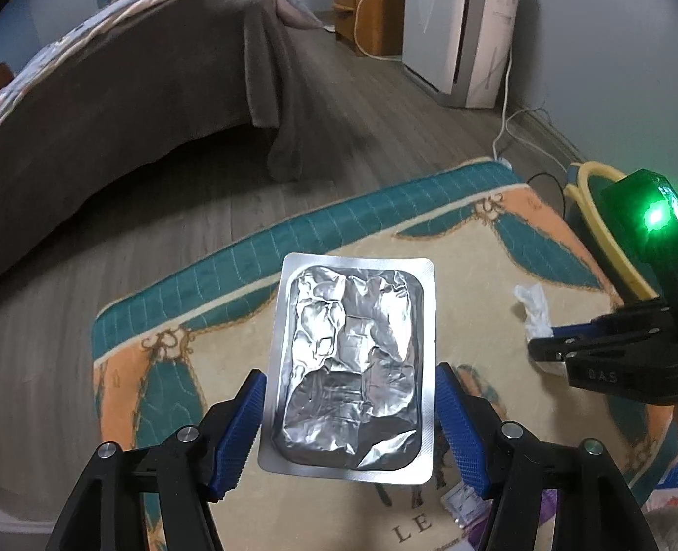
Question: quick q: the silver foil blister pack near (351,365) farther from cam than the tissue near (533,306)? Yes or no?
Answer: no

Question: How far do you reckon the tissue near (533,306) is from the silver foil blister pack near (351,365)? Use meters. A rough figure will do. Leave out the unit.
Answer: 0.18

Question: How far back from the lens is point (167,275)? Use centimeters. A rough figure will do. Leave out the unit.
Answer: 55

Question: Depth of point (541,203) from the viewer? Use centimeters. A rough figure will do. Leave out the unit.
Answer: 29

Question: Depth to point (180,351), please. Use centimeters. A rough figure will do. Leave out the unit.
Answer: 22

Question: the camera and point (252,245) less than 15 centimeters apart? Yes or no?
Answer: no

